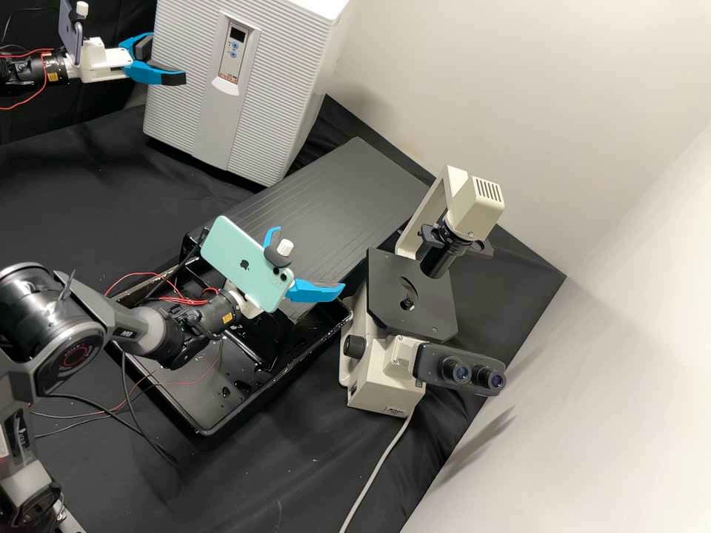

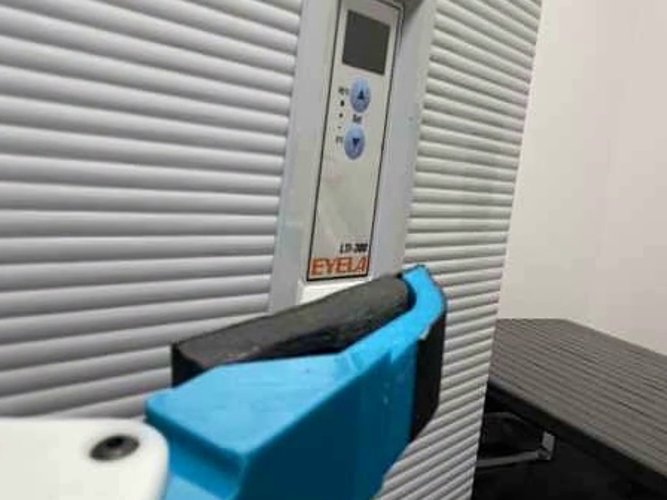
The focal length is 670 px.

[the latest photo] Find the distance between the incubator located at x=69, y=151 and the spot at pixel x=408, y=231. around 173 millimetres
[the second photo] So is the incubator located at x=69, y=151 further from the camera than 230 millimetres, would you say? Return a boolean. false
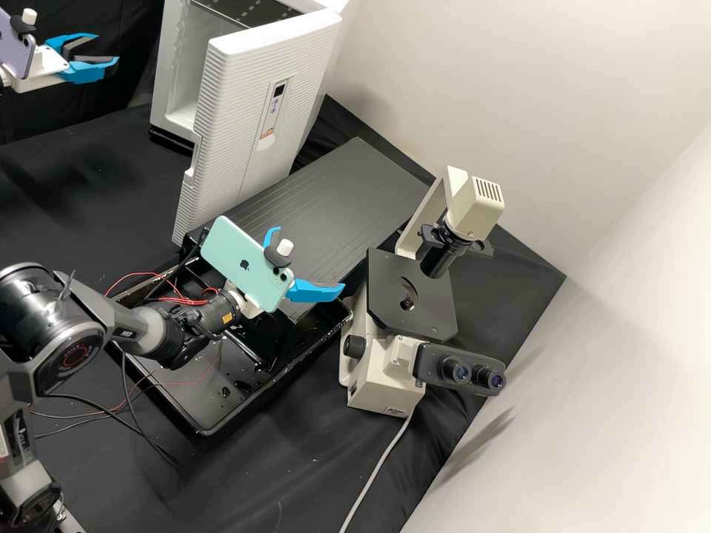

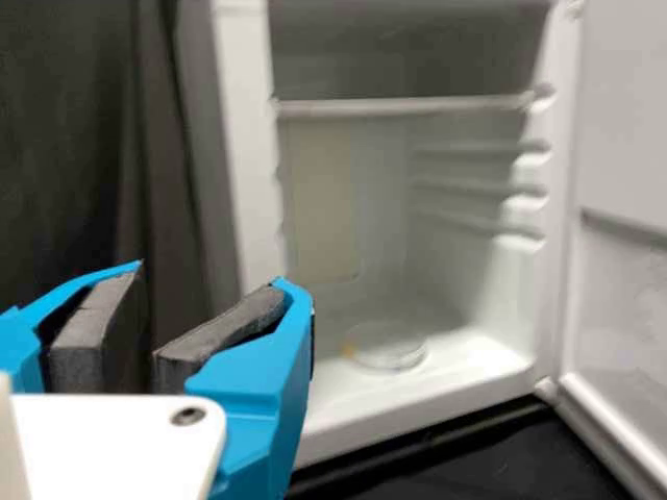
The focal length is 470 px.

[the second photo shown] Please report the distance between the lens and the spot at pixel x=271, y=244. around 246 millimetres
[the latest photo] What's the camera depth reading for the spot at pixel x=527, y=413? around 467 millimetres
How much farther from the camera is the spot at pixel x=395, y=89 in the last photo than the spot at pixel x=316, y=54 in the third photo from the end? 374 millimetres
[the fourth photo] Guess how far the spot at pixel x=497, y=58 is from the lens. around 472 millimetres
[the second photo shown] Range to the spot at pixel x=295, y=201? around 251 millimetres
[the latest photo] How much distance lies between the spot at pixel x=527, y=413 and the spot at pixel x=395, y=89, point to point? around 415 millimetres
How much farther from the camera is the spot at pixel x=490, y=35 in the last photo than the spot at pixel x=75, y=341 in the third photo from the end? 282 millimetres
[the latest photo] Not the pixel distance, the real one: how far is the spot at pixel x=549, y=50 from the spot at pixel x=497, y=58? around 60 millimetres
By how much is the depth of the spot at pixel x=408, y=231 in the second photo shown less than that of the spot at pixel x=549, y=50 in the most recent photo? 106 millimetres
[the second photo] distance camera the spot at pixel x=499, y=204 around 385 millimetres
